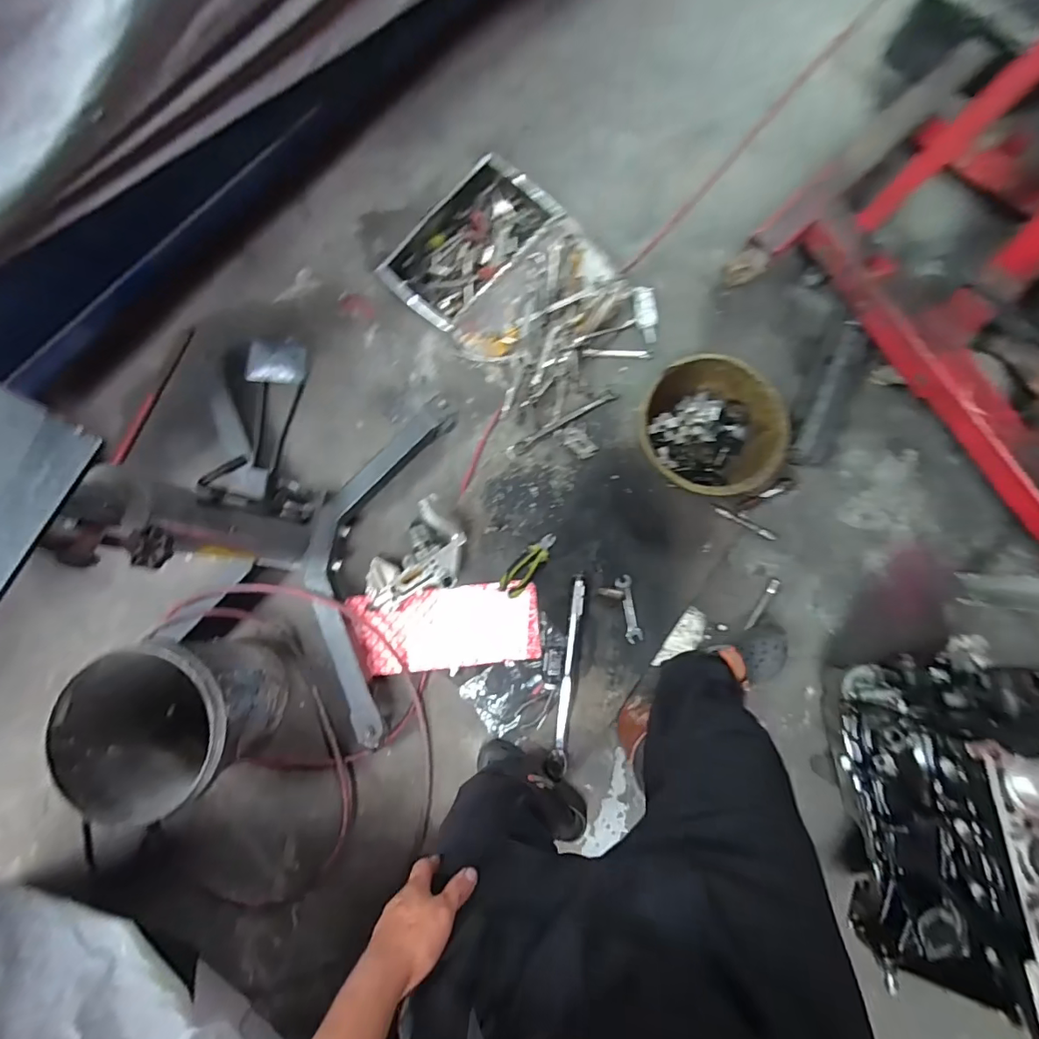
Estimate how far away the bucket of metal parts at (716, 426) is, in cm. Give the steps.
Edges: (641, 427), (790, 427)
True size across the line of sight ≈ 34.5 cm
Size in pixels = 790 − 641 = 149 px
Focal length ≈ 500 px
Distance = focal length × true size ÷ size in pixels = 500 × 34.5 ÷ 149 = 115.8 cm
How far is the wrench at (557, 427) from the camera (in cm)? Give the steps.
Edges: (512, 452), (612, 394)
True size across the line of sight ≈ 29.0 cm
Size in pixels = √((612 − 512)² + (452 − 394)²) = 116 px
Distance = focal length × true size ÷ size in pixels = 500 × 29.0 ÷ 116 = 125.0 cm
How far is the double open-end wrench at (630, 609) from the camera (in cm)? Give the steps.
Edges: (621, 575), (636, 643)
True size across the line of sight ≈ 16.4 cm
Size in pixels = √((636 − 621)² + (643 − 575)²) = 70 px
Distance = focal length × true size ÷ size in pixels = 500 × 16.4 ÷ 70 = 117.1 cm
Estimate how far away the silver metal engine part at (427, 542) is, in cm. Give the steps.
Edges: (452, 511), (376, 608)
True size across the line of sight ≈ 28.6 cm
Size in pixels = √((452 − 376)² + (608 − 511)²) = 123 px
Distance = focal length × true size ÷ size in pixels = 500 × 28.6 ÷ 123 = 116.3 cm
